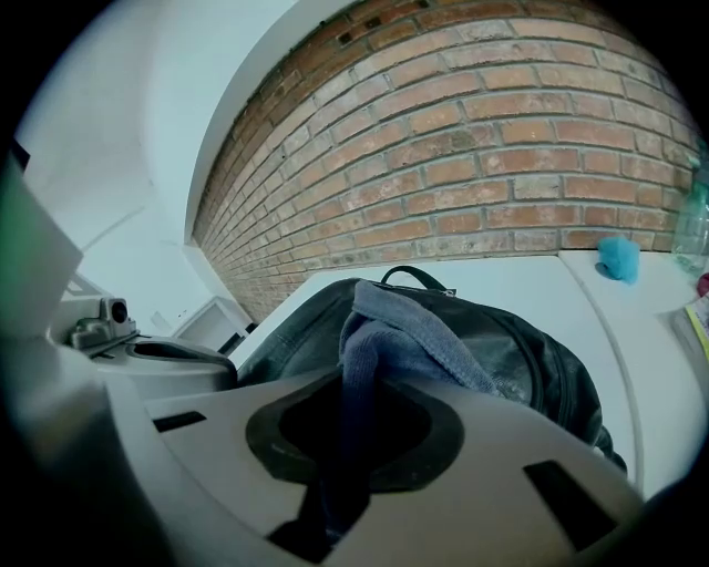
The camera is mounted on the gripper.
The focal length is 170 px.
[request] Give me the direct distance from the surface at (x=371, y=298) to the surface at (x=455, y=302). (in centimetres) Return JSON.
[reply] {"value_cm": 8.8}
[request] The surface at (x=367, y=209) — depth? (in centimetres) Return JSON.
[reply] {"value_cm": 44.0}
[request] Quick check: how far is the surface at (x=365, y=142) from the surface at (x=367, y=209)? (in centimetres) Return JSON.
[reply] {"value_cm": 17.5}
